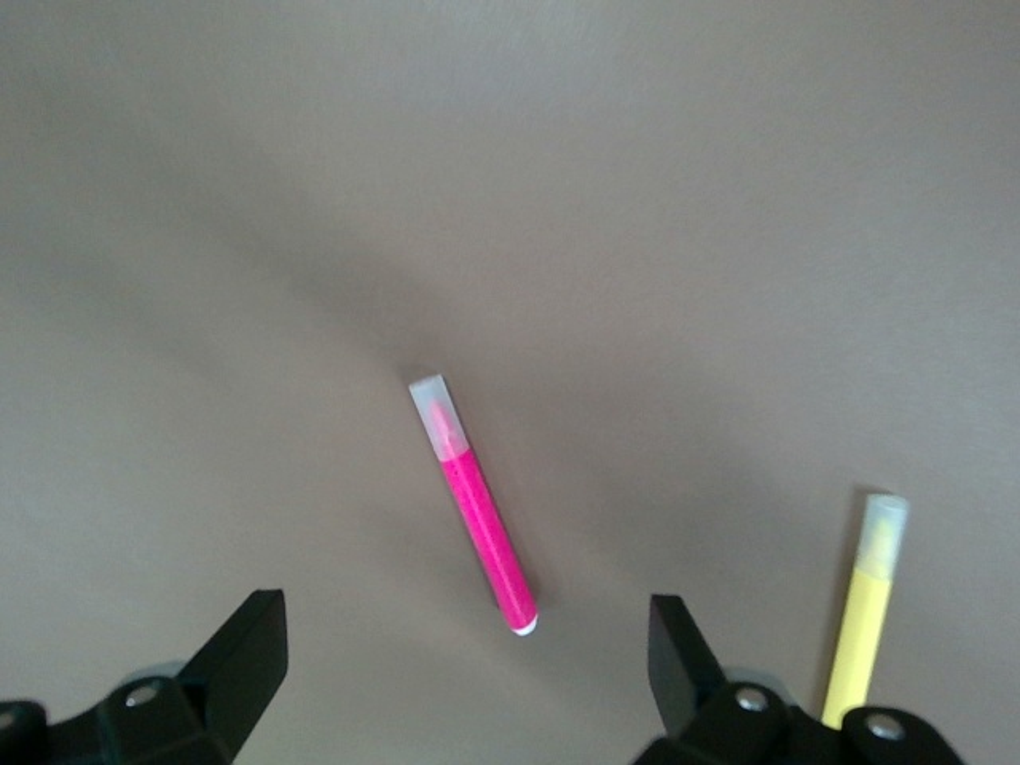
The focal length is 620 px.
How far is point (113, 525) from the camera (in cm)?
30.4
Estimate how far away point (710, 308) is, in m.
0.246
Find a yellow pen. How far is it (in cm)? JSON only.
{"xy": [861, 622], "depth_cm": 27.3}
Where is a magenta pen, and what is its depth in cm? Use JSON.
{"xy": [474, 506], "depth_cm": 26.7}
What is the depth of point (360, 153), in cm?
24.1
